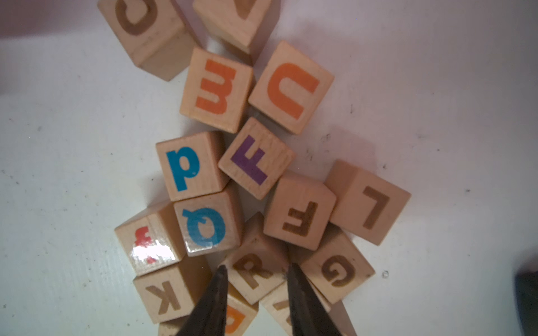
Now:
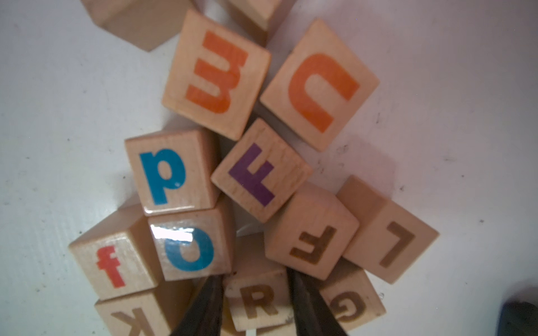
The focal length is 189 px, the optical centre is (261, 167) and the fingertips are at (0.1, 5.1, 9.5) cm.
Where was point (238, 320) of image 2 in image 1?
[244, 290]
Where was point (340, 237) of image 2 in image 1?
[322, 210]
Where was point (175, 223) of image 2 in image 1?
[194, 205]
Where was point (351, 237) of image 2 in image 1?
[331, 208]
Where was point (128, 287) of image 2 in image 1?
[159, 263]
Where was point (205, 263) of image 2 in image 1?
[219, 238]
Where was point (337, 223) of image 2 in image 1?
[318, 199]
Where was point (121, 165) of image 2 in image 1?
[150, 170]
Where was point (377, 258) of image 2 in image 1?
[360, 220]
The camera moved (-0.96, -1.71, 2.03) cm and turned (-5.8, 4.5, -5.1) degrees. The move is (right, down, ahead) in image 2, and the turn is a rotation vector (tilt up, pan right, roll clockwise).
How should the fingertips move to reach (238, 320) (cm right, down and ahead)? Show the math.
In image 1: (244, 290)
Lens distortion: small
Without the rotation = (244, 290) rotated by (5.8, -4.5, 5.1) degrees = (221, 263)
Parallax in y = 263 - 320 = -57 px
Pixels from centre = 263 - 167 = 96 px
Depth = (focal length * move down - pixels from centre * move ahead) / parallax = (189 * (-1.71) - 96 * 2.03) / (-57) = (-323.19 - 194.88) / (-57) = -518.07 / (-57) = 9.1 cm
Right of the camera: about -1.1 cm
Down from the camera: about 6.9 cm
From the fingertips = (right, down, depth) - fingertips = (-1.1, 6.9, 9.1) - (0.1, 5.1, 9.5) = (-1.2, 1.8, -0.4) cm
Would the fingertips close on that exact spot? maybe
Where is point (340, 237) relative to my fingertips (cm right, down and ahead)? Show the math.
In image 1: (322, 210)
Lens distortion: small
Without the rotation = (322, 210) rotated by (5.8, -4.5, 5.1) degrees = (302, 194)
Parallax in y = 194 - 237 = -43 px
Pixels from centre = 194 - 167 = 27 px
Depth = (focal length * move down - pixels from centre * move ahead) / parallax = (189 * (-1.71) - 27 * 2.03) / (-43) = (-323.19 - 54.81) / (-43) = -378 / (-43) = 8.8 cm
Right of the camera: about 3.7 cm
Down from the camera: about 3.0 cm
From the fingertips = (right, down, depth) - fingertips = (3.7, 3.0, 8.8) - (0.1, 5.1, 9.5) = (3.6, -2.1, -0.7) cm
Would the fingertips close on that exact spot? no
